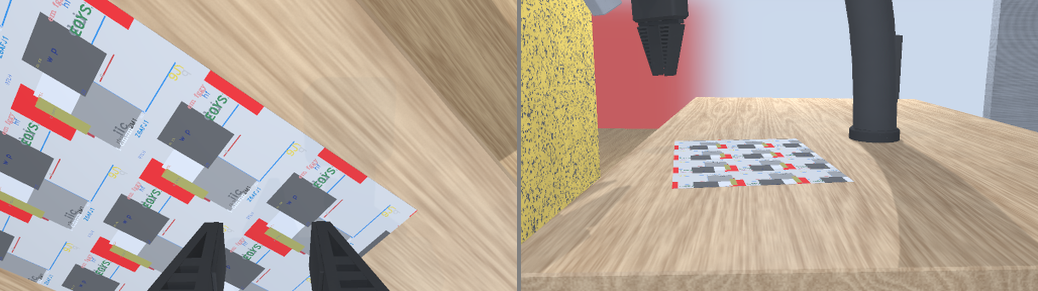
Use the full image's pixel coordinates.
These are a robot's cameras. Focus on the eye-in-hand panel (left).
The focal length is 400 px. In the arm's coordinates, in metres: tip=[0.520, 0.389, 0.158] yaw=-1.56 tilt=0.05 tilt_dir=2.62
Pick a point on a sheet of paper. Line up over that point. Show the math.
Sheet of paper: pixel (155, 164)
Going straight down, the gripper lands at: (272, 88)
Gap right in the picture ≈ -0.068 m
Gap up in the picture ≈ -0.046 m
Picture right, in the arm's axes = (cos(yaw), sin(yaw)) = (cos(-1.56), sin(-1.56)) = (0.011, -1.000)
Picture up, in the arm's axes = (-sin(yaw), cos(yaw)) = (1.000, 0.011)
Move = gap right × picture right + gap up × picture up = -0.068 × (0.011, -1.000) + (-0.046) × (1.000, 0.011) = (-0.047, 0.067) m
New position = tip + move = (0.520, 0.389) + (-0.047, 0.067) = (0.473, 0.456) m
Length of the move = √((-0.047)² + 0.067²) = 0.082 m
Lined up before moving (within 0.02 m)? 0.082 ≥ 0.02, so no
